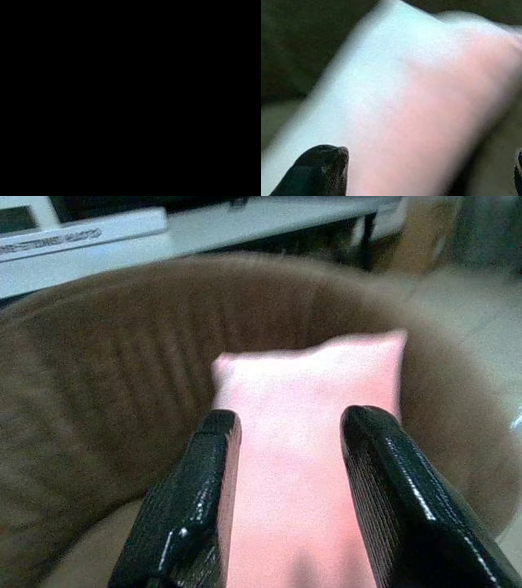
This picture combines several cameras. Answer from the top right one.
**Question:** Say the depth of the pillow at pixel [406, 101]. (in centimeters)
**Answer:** about 33.8 cm

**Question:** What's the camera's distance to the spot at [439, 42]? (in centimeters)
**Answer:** about 33.8 cm

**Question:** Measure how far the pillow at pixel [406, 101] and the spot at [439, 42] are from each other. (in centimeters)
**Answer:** about 7.0 cm

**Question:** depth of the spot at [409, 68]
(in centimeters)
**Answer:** about 34.6 cm

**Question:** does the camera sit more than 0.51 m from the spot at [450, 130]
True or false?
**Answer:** false

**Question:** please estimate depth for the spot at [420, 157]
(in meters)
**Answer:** about 0.331 m

